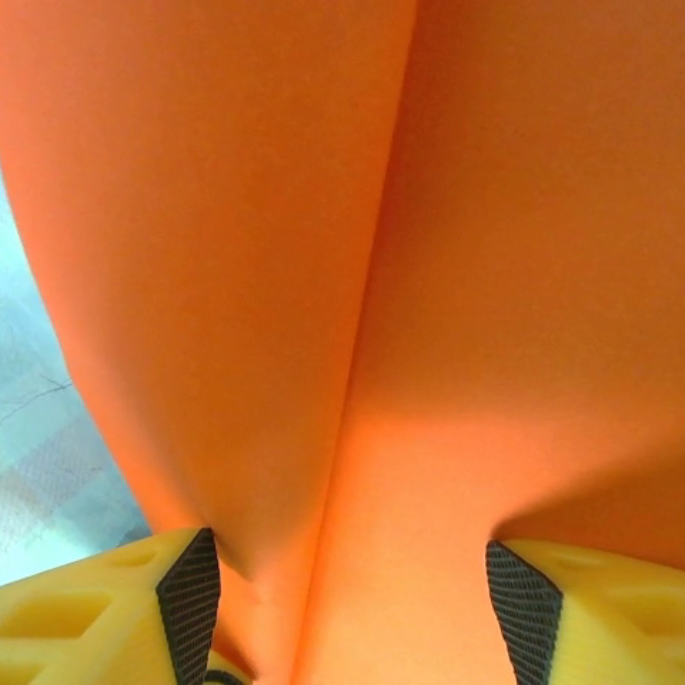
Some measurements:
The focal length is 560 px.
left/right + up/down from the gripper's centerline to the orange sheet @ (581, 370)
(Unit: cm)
2.6 centimetres to the right and 4.0 centimetres up

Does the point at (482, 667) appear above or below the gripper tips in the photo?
below

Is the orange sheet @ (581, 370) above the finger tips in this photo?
yes

